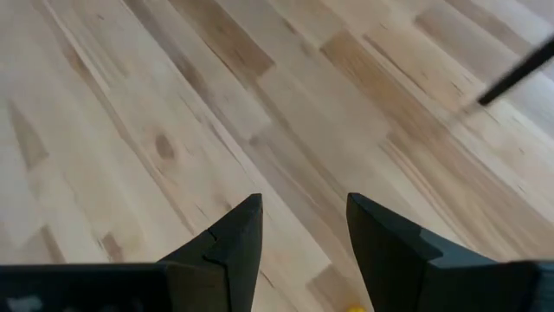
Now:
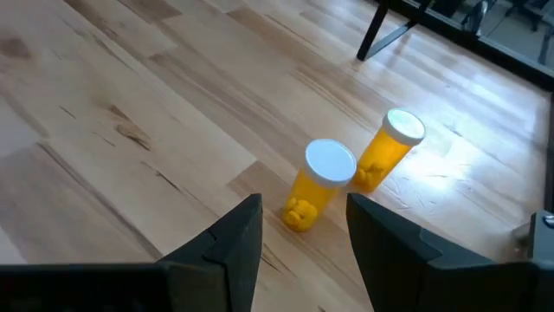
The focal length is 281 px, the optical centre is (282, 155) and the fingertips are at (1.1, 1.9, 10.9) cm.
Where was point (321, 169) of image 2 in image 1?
out of view
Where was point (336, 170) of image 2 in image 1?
out of view
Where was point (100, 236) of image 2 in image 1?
out of view
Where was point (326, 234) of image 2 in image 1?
out of view
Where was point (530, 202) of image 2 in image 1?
out of view
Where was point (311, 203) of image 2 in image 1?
out of view
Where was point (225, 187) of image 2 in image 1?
[305, 287]
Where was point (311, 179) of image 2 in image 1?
out of view
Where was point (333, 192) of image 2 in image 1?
out of view
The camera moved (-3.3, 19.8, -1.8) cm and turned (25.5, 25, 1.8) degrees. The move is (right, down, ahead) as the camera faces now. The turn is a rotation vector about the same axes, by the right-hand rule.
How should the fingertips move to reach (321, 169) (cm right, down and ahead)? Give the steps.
Match in image 1: out of view, so can't triangulate
Depth by eye: about 13.1 cm
Right of the camera = (x - centre x) * depth / focal length = (321 - 282) * 13.1 / 281 = 1.8 cm
Down from the camera = (y - centre y) * depth / focal length = (169 - 155) * 13.1 / 281 = 0.7 cm
Offset = (right, down, depth) - fingertips = (1.8, 0.7, 13.1) - (1.1, 1.9, 10.9) = (0.7, -1.2, 2.2) cm
Between the fingers? no
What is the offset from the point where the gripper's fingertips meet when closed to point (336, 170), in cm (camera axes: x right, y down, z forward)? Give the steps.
Match in image 1: out of view, so can't triangulate
Depth by eye: about 13.3 cm
Right of the camera = (x - centre x) * depth / focal length = (336 - 282) * 13.3 / 281 = 2.6 cm
Down from the camera = (y - centre y) * depth / focal length = (170 - 155) * 13.3 / 281 = 0.7 cm
Offset = (right, down, depth) - fingertips = (2.6, 0.7, 13.3) - (1.1, 1.9, 10.9) = (1.5, -1.2, 2.4) cm
Between the fingers? no
